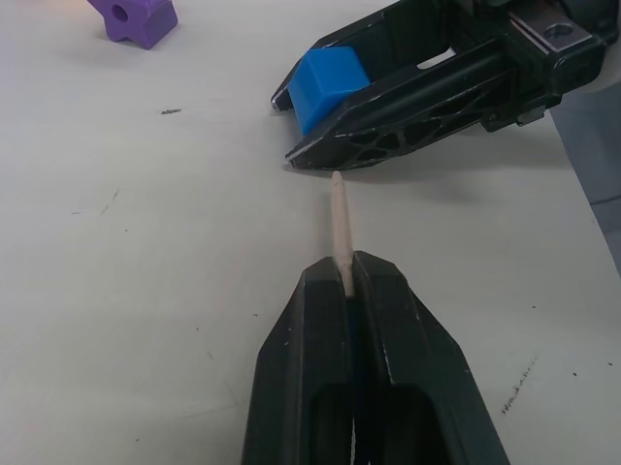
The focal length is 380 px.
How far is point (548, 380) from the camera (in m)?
0.101
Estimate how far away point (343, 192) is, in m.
0.127
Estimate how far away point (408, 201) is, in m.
0.134
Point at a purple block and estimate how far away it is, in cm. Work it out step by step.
Pixel: (143, 21)
Edges: (105, 24), (176, 24)
Span in the image = 176 - 105 = 71 px
Actual span ≈ 3.3 cm
Depth = focal length × actual span / span in the image = 380 × 3.3 / 71 = 17.7 cm
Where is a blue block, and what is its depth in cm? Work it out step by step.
Pixel: (331, 73)
Edges: (293, 103), (355, 54)
Span in the image = √((355 - 293)² + (103 - 54)²) = 79 px
Actual span ≈ 2.8 cm
Depth = focal length × actual span / span in the image = 380 × 2.8 / 79 = 13.5 cm
